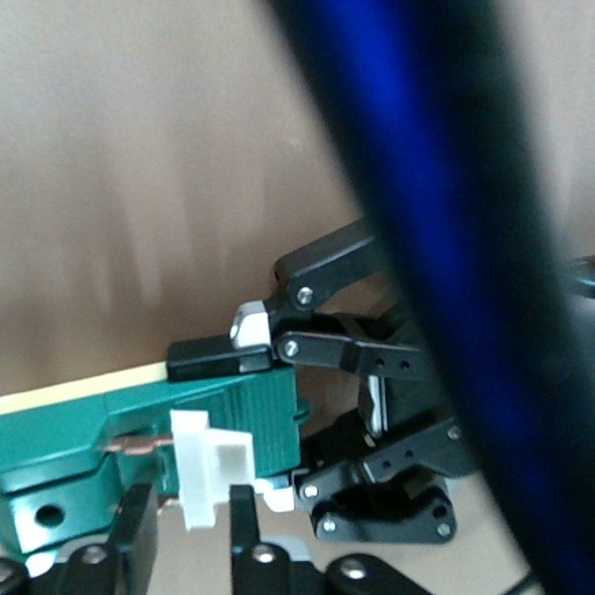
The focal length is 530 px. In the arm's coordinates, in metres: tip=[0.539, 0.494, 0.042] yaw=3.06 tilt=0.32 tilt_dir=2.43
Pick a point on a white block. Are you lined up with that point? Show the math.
White block: pixel (213, 470)
Spot straight below the gripper: (188, 510)
Error right in the image ≈ 0.009 m
Error up in the image ≈ 0.012 m
Image right, in the arm's axes = (cos(yaw), sin(yaw)) = (cos(3.06), sin(3.06)) = (-0.997, 0.082)
Image up, in the arm's axes = (-sin(yaw), cos(yaw)) = (-0.082, -0.997)
Move = error right * image right + error up * image up = 0.009 * (-0.997, 0.082) + 0.012 * (-0.082, -0.997) = (-0.010, -0.011) m
Goal = tip + move = (0.539, 0.494) + (-0.010, -0.011) = (0.529, 0.483) m
Distance to move = sqrt((-0.010)^2 + (-0.011)^2) = 0.015 m
Lined up (within 0.02 m)? 0.015 < 0.02, so yes
